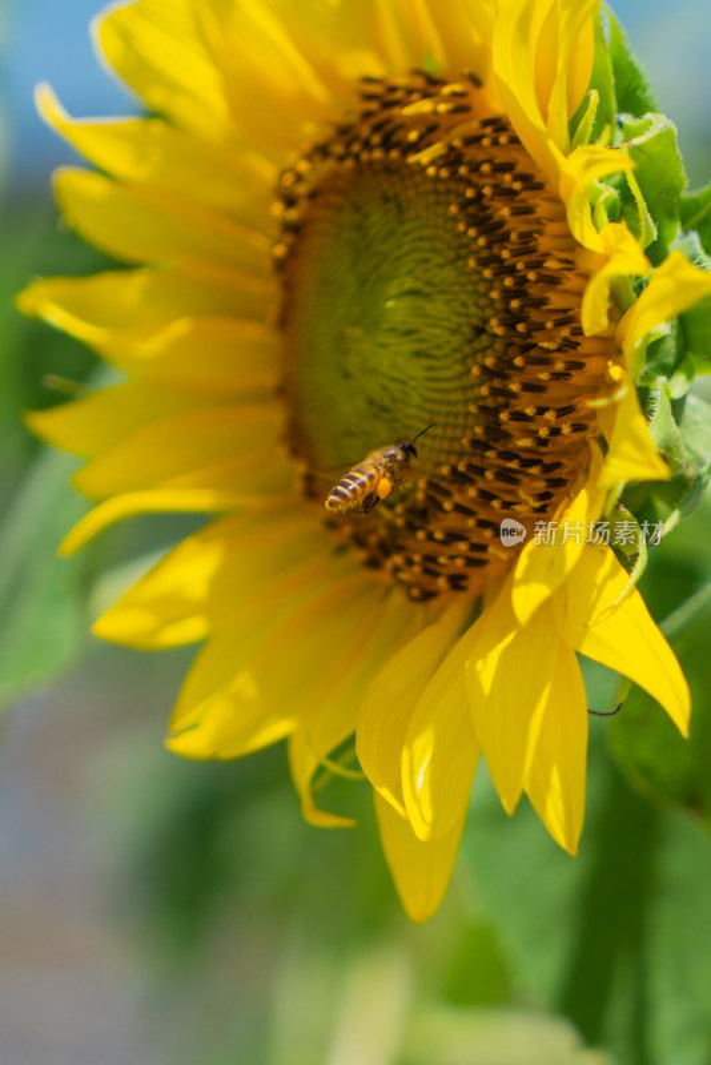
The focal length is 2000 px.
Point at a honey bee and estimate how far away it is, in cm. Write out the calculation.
Position in the image: (374, 477)
Edge pixels: (332, 510), (433, 424)
Size in pixels = sqrt((433 - 332)^2 + (510 - 424)^2) = 133 px
Physical size ≈ 1.8 cm
Distance from the camera = focal length * physical size / size in pixels = 2000 * 1.8 / 133 = 27.1 cm
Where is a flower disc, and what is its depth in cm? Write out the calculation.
Position in the image: (434, 329)
Edge pixels: (402, 81), (470, 589)
Size in pixels = sqrt((470 - 402)^2 + (589 - 81)^2) = 513 px
Physical size ≈ 6.9 cm
Distance from the camera = focal length * physical size / size in pixels = 2000 * 6.9 / 513 = 26.9 cm
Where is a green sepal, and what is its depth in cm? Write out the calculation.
Position in the image: (654, 180)
Edge pixels: (649, 115), (659, 261)
Size in pixels = sqrt((659 - 649)^2 + (261 - 115)^2) = 146 px
Physical size ≈ 1.8 cm
Distance from the camera = focal length * physical size / size in pixels = 2000 * 1.8 / 146 = 24.7 cm
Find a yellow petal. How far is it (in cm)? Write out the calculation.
Position in the image: (140, 301)
Edge pixels: (17, 304), (270, 296)
Size in pixels = sqrt((270 - 17)^2 + (304 - 296)^2) = 253 px
Physical size ≈ 3.9 cm
Distance from the camera = focal length * physical size / size in pixels = 2000 * 3.9 / 253 = 30.8 cm
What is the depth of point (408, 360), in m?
0.268
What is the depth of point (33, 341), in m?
0.363
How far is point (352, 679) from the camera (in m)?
0.281
